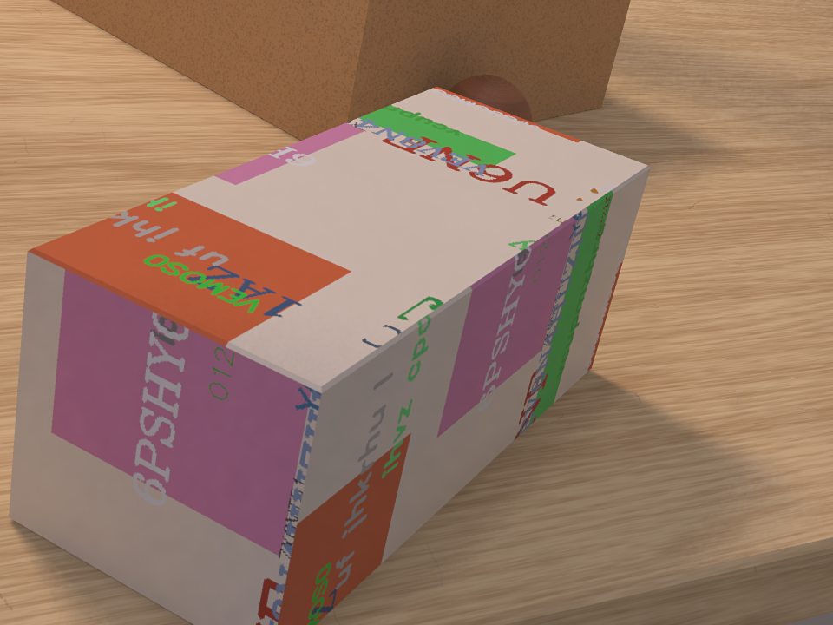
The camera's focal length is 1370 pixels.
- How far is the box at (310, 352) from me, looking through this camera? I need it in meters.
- 0.271 m
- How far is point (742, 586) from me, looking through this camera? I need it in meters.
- 0.367 m
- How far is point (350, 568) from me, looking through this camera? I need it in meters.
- 0.313 m
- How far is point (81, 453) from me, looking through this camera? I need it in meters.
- 0.299 m
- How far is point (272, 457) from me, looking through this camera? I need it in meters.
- 0.272 m
